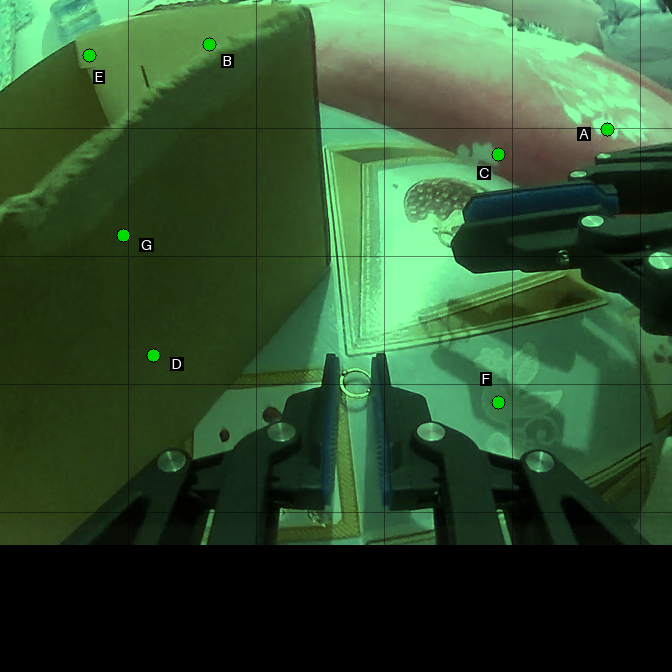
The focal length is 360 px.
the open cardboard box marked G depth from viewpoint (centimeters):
6.3
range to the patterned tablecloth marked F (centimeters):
11.9
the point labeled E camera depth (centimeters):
15.5
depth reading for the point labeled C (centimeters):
24.4
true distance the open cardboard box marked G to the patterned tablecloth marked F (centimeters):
13.2
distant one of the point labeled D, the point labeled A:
point labeled A
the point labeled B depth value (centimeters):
10.1
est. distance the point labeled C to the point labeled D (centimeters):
26.2
